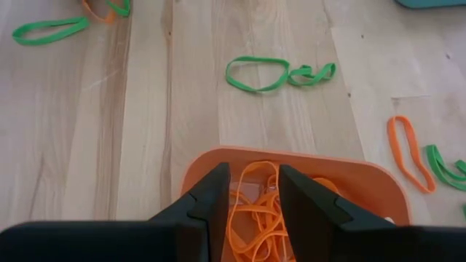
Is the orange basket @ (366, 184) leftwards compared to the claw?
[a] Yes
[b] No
[b] No

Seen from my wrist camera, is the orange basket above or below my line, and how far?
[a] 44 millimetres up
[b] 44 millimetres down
[b] 44 millimetres down

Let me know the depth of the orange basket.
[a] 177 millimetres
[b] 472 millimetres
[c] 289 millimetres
[a] 177 millimetres

